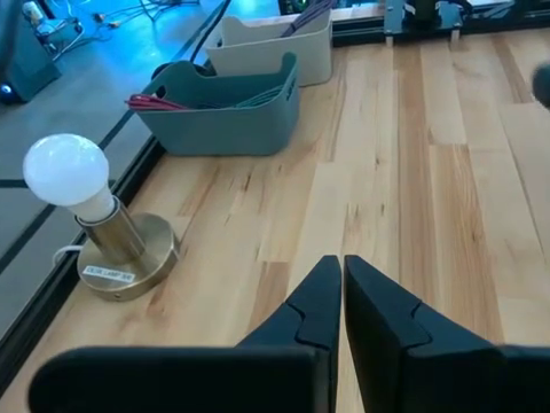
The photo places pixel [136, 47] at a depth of 3.435 meters.
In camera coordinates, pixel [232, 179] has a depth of 0.476 meters.
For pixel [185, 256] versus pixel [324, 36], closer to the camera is pixel [185, 256].
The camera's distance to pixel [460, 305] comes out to 0.291 meters.
